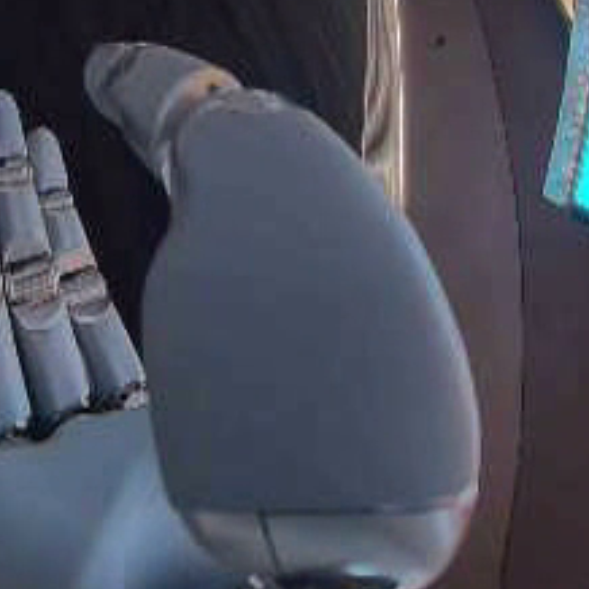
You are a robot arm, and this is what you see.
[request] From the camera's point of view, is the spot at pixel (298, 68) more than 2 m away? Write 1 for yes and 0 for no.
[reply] 0
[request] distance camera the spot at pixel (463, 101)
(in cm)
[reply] about 182.3 cm
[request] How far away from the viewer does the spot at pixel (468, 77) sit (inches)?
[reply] about 71.8 in
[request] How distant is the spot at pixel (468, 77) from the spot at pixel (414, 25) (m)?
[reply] about 0.502 m
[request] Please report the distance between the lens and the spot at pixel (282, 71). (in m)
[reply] about 1.141 m
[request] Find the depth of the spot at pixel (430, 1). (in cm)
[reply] about 202.4 cm
